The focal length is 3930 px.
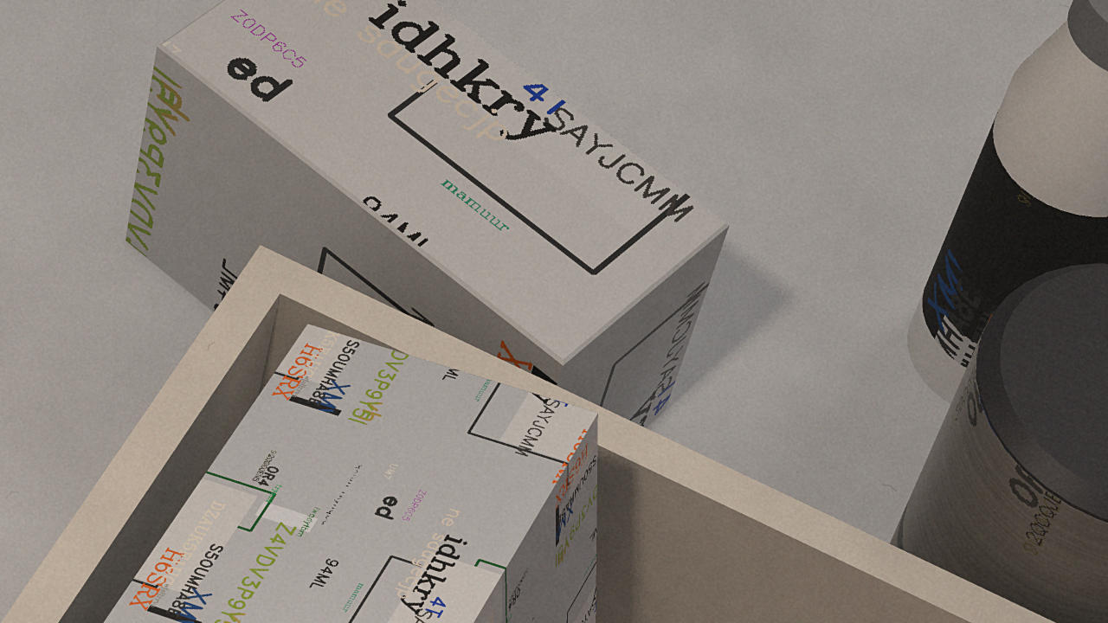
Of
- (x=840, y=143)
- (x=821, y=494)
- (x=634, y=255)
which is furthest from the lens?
(x=840, y=143)

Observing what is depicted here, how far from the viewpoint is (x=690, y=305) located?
3.057 feet

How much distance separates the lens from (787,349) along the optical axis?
99.2cm

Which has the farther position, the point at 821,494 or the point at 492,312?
the point at 821,494

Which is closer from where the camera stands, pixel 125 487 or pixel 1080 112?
pixel 125 487

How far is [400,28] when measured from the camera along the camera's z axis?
935 millimetres

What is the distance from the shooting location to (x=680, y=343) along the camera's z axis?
946mm

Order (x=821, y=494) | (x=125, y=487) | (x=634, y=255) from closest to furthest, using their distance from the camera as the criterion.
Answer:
(x=125, y=487), (x=634, y=255), (x=821, y=494)

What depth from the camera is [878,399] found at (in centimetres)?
98.8

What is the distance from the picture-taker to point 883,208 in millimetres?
1028

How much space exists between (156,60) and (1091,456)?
24.0 cm

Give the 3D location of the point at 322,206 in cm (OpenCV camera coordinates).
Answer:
(-5.4, -2.4, 90.9)

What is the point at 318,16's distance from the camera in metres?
0.93

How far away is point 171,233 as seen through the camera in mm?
957

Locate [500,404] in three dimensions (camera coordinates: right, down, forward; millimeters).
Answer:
(-11, 20, 827)

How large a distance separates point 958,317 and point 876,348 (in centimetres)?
3.3

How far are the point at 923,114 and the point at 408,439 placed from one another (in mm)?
278

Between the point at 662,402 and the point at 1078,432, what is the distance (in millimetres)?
146

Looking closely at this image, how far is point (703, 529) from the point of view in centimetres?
87.1

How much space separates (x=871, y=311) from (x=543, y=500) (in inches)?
8.60

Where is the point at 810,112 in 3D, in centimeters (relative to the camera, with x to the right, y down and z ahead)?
(6.8, -5.3, 104.5)

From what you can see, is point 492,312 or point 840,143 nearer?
point 492,312

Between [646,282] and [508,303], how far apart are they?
0.111 ft
